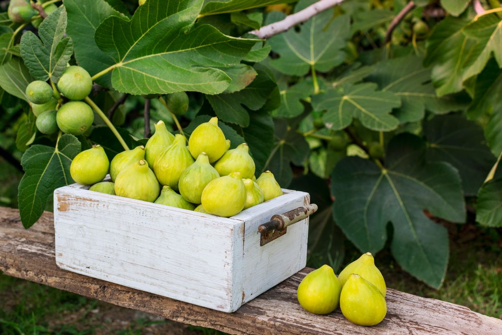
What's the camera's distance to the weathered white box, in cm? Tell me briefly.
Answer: Somewhere near 86.1 cm.
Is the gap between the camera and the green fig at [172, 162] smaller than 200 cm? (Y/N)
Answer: Y
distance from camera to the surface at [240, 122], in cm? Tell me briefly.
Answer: 113.1 cm from the camera.
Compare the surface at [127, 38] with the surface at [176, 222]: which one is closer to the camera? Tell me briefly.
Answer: The surface at [176, 222], by the look of it.
